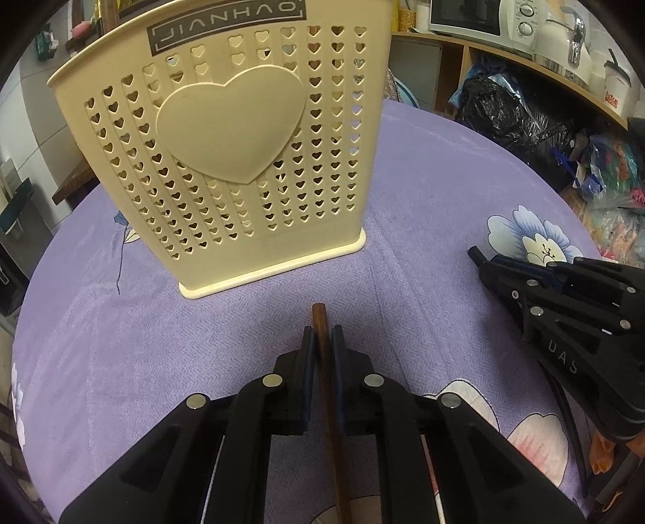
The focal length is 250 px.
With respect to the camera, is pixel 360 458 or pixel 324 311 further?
pixel 324 311

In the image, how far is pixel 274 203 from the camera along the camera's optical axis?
11.4 cm

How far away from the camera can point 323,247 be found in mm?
154

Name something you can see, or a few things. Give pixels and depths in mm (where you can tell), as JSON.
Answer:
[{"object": "cream perforated plastic utensil holder", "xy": [234, 161], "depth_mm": 88}, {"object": "brown wooden chopstick", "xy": [327, 379]}]

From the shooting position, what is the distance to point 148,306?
140 millimetres

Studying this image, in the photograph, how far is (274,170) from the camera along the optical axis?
0.325 ft

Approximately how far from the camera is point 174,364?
11.7 centimetres

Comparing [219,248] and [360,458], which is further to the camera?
[219,248]

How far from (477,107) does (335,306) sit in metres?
0.66

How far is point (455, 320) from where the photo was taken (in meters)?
0.13

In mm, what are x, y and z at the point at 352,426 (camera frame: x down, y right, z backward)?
(47, 9, -64)

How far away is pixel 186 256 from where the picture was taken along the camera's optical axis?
0.396 feet

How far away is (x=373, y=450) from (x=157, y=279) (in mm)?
177

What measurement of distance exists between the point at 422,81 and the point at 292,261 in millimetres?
1142

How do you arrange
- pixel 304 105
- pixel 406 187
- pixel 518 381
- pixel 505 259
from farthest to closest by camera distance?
pixel 406 187, pixel 505 259, pixel 518 381, pixel 304 105

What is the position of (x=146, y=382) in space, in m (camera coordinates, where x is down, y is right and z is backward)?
(0.067, -0.106, -0.109)

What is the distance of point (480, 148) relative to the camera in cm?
26.4

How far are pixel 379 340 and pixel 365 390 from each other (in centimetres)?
5.5
